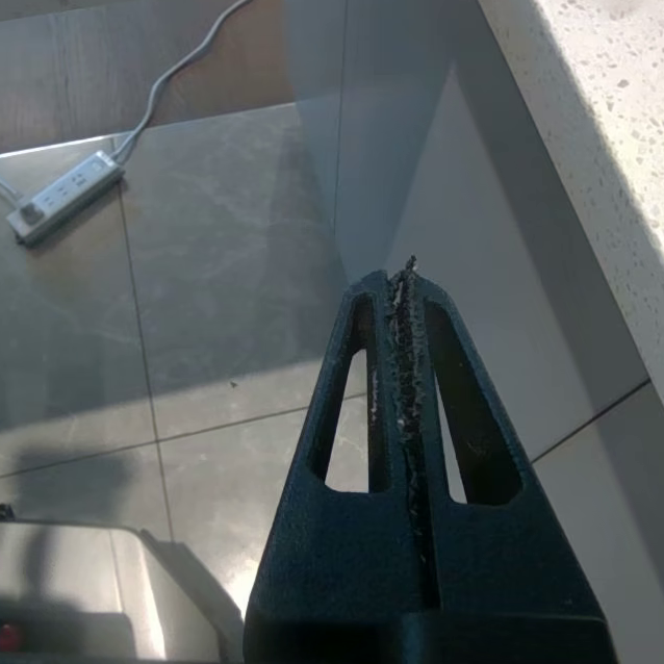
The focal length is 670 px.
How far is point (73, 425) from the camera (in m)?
1.00
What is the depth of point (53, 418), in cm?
100.2
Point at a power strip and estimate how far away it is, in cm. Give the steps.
Location: (78, 187)
Endpoints: (15, 234), (113, 161)
Size in pixels = sqrt((113 - 15)^2 + (234 - 161)^2) = 122 px
Actual size: about 20.1 cm
Depth = focal length * actual size / size in pixels = 670 * 20.1 / 122 = 110.4 cm
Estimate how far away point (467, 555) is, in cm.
7.7
